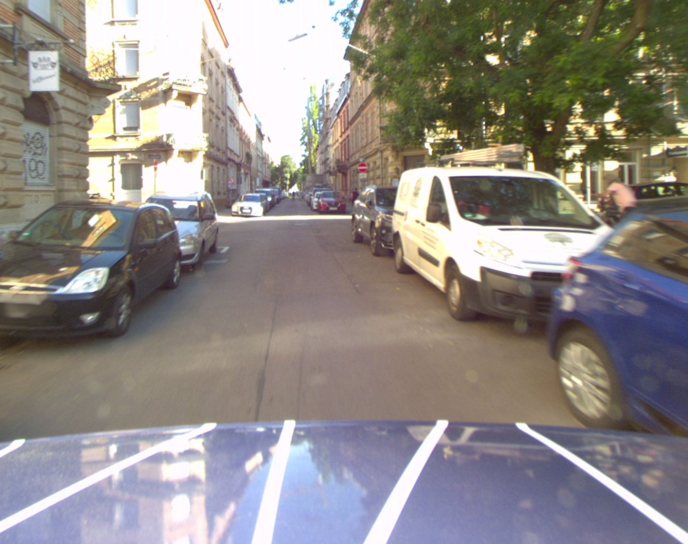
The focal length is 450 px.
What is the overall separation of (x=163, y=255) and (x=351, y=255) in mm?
5838

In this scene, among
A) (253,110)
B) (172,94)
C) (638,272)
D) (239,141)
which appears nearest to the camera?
(638,272)

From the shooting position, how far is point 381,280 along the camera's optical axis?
8.48m

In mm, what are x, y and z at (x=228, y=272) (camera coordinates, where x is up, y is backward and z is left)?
(1, -9499, 2495)

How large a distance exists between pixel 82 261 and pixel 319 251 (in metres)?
7.70

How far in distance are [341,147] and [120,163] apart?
36.1 metres

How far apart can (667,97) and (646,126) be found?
187 cm

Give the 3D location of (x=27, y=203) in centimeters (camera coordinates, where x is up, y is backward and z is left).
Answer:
(146, -919, 707)

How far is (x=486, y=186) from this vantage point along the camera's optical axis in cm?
607

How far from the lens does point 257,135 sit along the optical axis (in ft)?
231

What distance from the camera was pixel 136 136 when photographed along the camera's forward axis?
23.9m

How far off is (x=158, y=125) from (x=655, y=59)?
891 inches

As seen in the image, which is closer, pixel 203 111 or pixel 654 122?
pixel 654 122

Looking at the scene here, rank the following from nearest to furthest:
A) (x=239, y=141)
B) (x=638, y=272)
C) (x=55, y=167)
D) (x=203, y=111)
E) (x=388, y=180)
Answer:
(x=638, y=272), (x=55, y=167), (x=203, y=111), (x=388, y=180), (x=239, y=141)

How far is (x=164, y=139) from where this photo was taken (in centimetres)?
2415

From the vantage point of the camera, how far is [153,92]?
23.6 meters

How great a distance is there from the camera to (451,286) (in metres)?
5.56

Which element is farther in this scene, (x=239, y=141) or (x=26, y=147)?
(x=239, y=141)

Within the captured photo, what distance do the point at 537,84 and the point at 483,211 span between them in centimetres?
510

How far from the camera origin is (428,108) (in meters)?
9.98

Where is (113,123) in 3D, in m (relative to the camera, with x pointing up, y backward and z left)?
(8.40, -23.67, 13.37)

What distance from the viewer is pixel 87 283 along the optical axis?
4.51 meters
